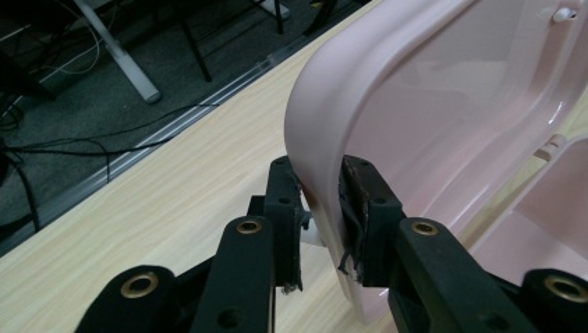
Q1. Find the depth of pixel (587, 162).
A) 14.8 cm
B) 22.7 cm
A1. B)

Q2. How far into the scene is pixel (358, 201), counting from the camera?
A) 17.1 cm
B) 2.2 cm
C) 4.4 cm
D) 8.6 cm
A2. D)

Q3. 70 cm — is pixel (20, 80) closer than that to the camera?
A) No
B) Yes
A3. A)

